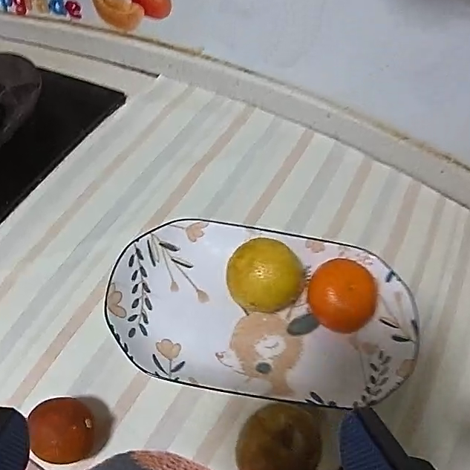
Is the yellow fruit at [263, 275] broader than 100 mm?
No

in the photo, does the yellow fruit at [263, 275] have to go down or up to get to the brown fruit at [280, 447]?
Down

